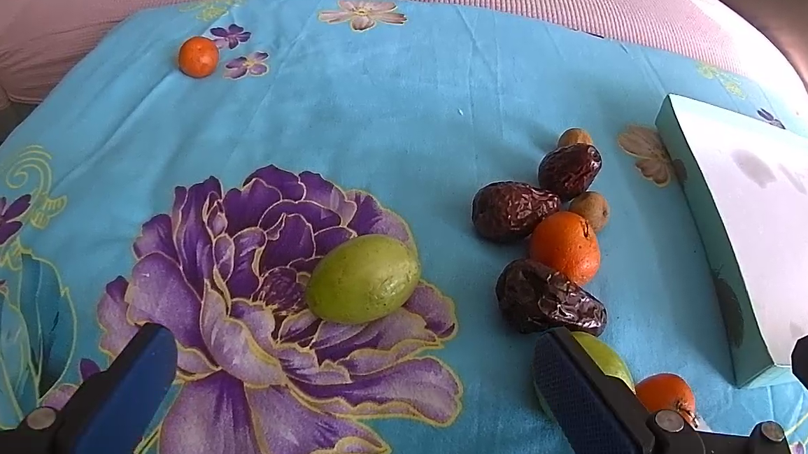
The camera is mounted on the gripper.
Q: An arm moving in from the image's left side grabs the first object it reaches horizontally. Which is it, the green fruit at pixel (x=369, y=275) or the tangerine at pixel (x=563, y=243)?
A: the green fruit
Q: The arm must reach the tangerine at pixel (x=563, y=243), starting from the green fruit at pixel (x=369, y=275); which direction across the image is that, right or left?
A: right
